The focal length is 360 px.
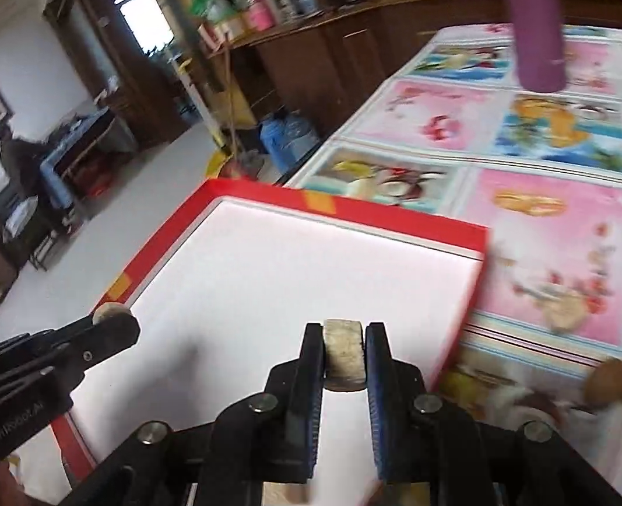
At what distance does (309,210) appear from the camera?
0.905 ft

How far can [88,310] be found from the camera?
75.92 inches

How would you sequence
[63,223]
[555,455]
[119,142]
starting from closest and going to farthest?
[555,455] → [63,223] → [119,142]

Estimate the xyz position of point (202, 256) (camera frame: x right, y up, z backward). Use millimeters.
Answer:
(-95, -3, -304)

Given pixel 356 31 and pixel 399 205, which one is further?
pixel 356 31

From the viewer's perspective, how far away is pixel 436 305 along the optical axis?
0.20 m

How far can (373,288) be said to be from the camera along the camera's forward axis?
0.719 feet

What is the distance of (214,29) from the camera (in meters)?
1.63

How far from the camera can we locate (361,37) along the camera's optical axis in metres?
1.26

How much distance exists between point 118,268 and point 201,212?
2.11 metres

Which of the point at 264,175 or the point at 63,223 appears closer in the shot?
the point at 264,175

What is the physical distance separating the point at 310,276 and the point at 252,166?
195.2 centimetres

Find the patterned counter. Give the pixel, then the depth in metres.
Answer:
(550, 234), 0.196 metres

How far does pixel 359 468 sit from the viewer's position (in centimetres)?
15.1

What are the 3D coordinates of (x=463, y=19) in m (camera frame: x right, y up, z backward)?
(0.526, 0.832, -0.994)

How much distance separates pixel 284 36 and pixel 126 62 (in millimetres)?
2517

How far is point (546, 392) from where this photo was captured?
13.8 centimetres

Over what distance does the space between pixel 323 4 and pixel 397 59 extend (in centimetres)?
40.7
